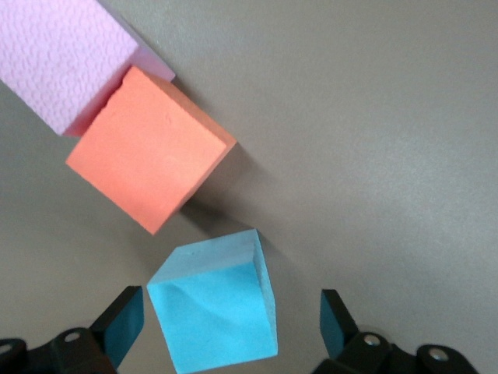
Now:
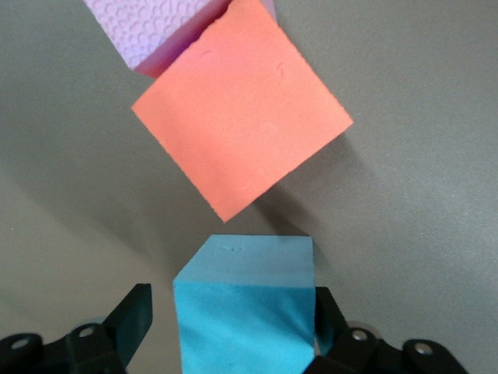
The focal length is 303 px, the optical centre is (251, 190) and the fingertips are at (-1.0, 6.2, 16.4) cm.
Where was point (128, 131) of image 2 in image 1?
[72, 177]
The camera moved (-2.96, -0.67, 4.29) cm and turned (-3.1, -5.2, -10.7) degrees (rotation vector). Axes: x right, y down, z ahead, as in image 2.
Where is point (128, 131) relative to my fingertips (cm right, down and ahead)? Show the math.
In image 1: (72, 177)
Lens distortion: small, but the parallax is too slight for a reliable depth
Depth by eye ≈ 18.3 cm
Right of the camera = (x − centre x) × depth / focal length = (128 − 251) × 18.3 / 303 = -7.4 cm
Down from the camera = (y − centre y) × depth / focal length = (131 − 190) × 18.3 / 303 = -3.6 cm
Offset = (right, down, depth) − fingertips = (-7.4, -3.6, 18.3) − (-1.0, 6.2, 16.4) = (-6.4, -9.8, 1.9) cm
Between the fingers? no
